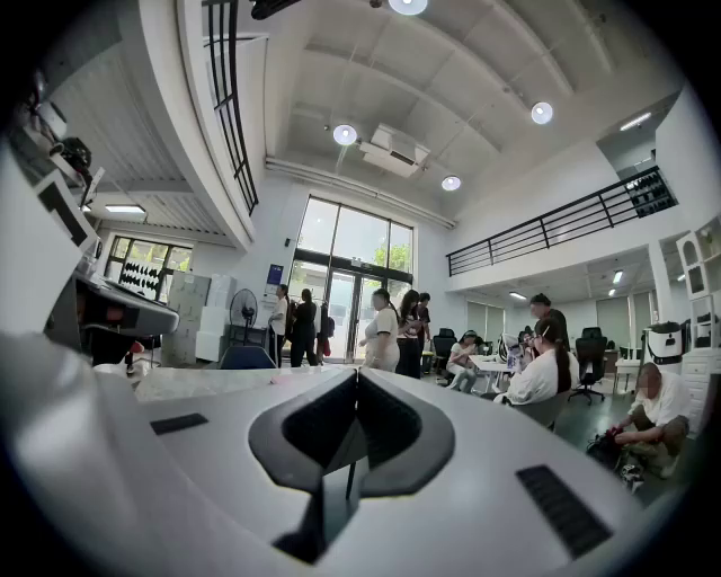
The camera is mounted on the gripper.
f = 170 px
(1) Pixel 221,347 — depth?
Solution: approx. 259.2 cm
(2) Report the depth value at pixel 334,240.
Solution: approx. 449.4 cm
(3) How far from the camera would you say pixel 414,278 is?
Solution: approx. 502.1 cm
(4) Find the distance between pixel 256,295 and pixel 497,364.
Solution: approx. 424.7 cm
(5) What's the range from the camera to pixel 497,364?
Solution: approx. 151.8 cm
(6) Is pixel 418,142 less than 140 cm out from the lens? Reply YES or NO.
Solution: NO
